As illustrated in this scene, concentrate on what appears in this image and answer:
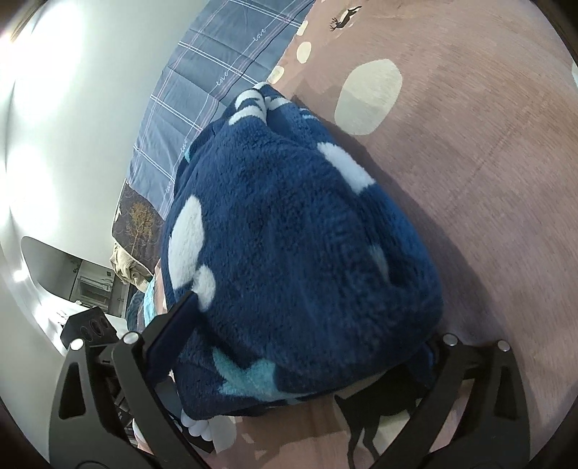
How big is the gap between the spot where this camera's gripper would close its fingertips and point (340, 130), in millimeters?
119

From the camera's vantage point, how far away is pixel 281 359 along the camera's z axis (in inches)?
2.96

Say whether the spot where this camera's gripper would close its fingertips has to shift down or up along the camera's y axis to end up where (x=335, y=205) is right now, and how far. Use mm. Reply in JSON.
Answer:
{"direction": "up", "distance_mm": 45}

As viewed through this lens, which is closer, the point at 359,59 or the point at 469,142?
the point at 469,142

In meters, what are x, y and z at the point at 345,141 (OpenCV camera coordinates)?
(0.039, -0.061, 0.143)

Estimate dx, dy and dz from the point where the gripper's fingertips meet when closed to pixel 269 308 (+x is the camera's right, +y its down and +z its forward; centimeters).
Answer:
(-0.9, -0.6, -4.7)

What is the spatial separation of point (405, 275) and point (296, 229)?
1.65 inches

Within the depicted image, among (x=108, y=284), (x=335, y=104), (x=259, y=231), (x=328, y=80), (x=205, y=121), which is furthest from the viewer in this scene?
(x=108, y=284)

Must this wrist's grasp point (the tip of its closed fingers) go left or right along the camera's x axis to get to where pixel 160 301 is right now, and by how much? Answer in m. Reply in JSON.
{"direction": "left", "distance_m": 0.514}

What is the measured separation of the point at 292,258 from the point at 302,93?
0.745ft

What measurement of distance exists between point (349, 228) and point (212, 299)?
7.1 cm

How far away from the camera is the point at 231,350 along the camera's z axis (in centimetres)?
9.1

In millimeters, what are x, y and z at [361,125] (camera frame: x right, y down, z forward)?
(48, -70, 133)

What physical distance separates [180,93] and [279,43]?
50.0 cm

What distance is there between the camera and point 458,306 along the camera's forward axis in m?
0.063

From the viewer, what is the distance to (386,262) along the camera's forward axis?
0.233 ft

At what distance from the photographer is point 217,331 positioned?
9.5 cm

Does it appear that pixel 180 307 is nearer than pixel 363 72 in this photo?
Yes

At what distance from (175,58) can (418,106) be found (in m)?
1.158

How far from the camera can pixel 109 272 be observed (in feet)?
10.166

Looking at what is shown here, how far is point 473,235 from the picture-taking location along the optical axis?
2.55 inches

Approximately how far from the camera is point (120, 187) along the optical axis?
1.126m

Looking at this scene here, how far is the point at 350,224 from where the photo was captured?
0.073 m

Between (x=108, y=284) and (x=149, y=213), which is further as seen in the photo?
(x=108, y=284)

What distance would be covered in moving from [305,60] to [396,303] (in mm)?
593

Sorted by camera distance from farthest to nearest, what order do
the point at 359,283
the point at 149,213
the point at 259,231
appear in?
the point at 149,213 → the point at 259,231 → the point at 359,283

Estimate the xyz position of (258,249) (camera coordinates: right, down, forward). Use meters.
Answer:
(-0.012, 0.008, 0.088)
